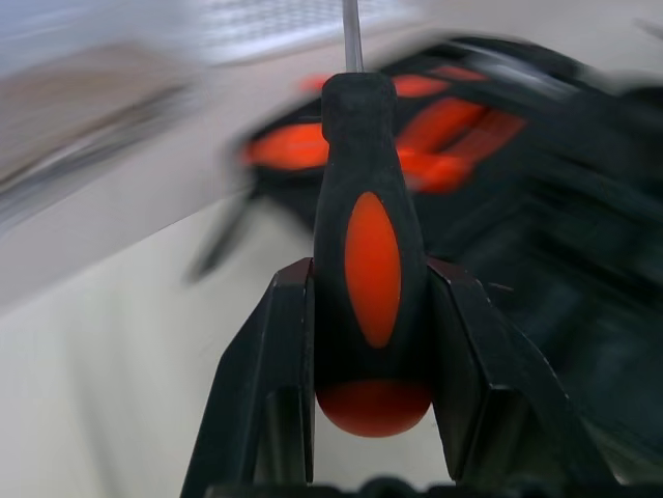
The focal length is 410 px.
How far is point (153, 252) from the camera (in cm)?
24.1
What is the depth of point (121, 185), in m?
0.296
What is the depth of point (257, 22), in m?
0.389
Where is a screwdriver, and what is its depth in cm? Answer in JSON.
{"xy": [369, 259], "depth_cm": 7.8}
